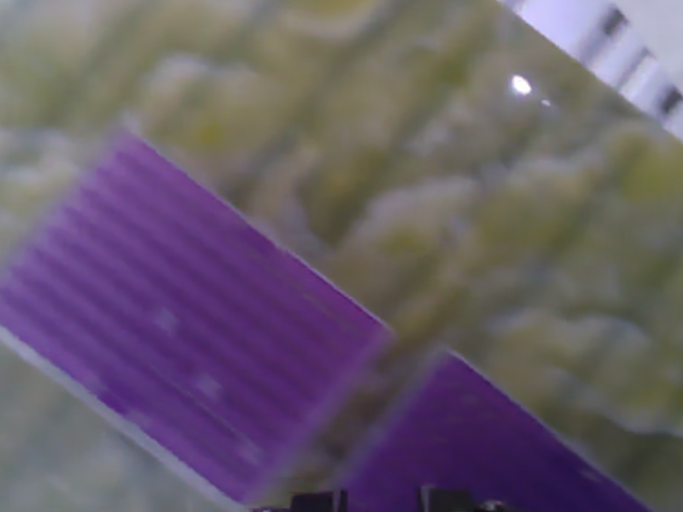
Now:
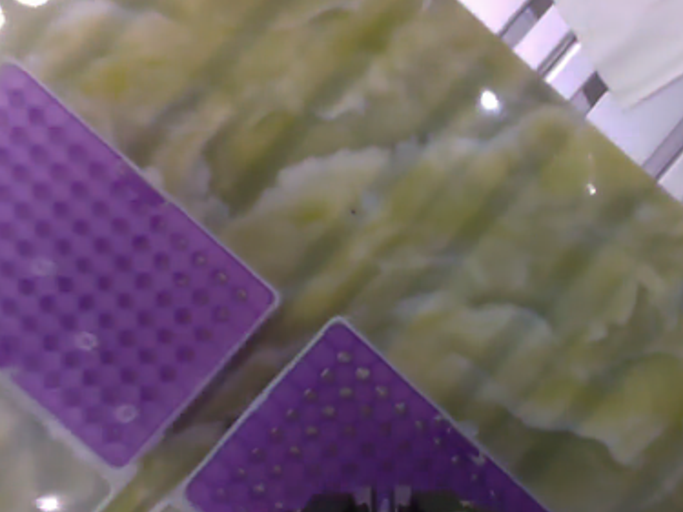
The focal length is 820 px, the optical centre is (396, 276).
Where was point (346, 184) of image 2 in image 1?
[433, 209]
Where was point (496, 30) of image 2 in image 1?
[572, 52]
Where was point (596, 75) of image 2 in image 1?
[673, 88]
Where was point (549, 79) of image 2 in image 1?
[626, 94]
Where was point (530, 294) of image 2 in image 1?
[622, 303]
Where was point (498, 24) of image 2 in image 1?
[573, 47]
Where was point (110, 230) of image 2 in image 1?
[221, 276]
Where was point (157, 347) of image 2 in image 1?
[272, 382]
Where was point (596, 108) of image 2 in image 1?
[673, 118]
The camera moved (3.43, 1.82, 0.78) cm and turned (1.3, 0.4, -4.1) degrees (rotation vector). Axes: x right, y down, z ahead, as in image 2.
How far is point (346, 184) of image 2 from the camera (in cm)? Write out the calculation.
Match in image 1: (433, 209)
Lens distortion: small
Without the rotation = (433, 209) rotated by (-1.3, -0.4, 4.1) degrees = (431, 230)
Disparity in x = 431 - 346 = 85 px
Pixels from centre = 431 - 396 = 35 px
Depth = (focal length * move right - pixels from centre * move ahead) / disparity = (820 * 3.43 - 35 * 0.78) / 85 = (2812.6 - 27.3) / 85 = 2785.3 / 85 = 32.8 cm
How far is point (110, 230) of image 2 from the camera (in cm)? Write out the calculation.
Match in image 1: (221, 276)
Lens distortion: small
Without the rotation = (221, 276) rotated by (-1.3, -0.4, 4.1) degrees = (215, 282)
Disparity in x = 215 - 110 = 105 px
Pixels from centre = 215 - 396 = -181 px
Depth = (focal length * move right - pixels from centre * move ahead) / disparity = (820 * 3.43 - (-181) * 0.78) / 105 = (2812.6 - (-141.18)) / 105 = 2953.78 / 105 = 28.1 cm
